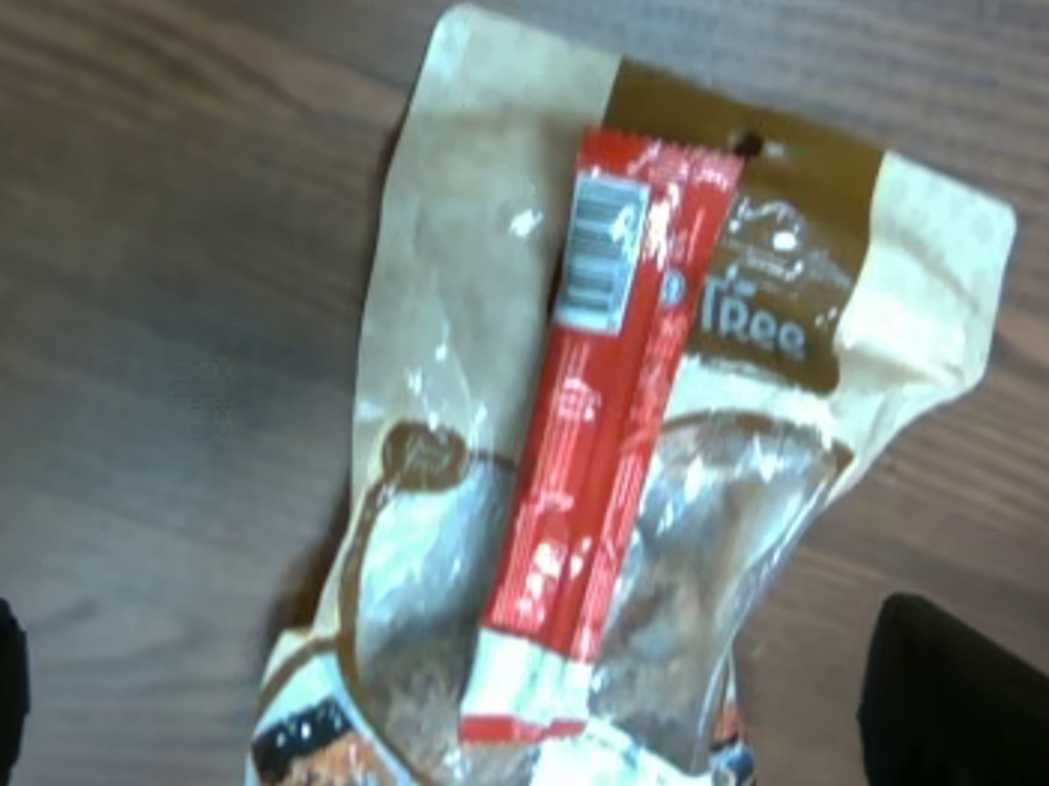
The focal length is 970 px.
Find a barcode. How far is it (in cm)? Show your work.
Location: (614, 198)
Opposite edges: (588, 330), (615, 177)
Span in pixels = sqrt((615 - 588)**2 + (330 - 177)**2) = 155 px
Physical span ~ 3.4 cm
Depth = focal length * physical span / span in pixels = 970 * 3.4 / 155 = 21.3 cm
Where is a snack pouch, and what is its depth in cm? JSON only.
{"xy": [847, 291], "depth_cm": 23.1}
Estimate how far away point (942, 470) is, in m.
0.27
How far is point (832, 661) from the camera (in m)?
0.09
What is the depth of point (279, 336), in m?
0.25
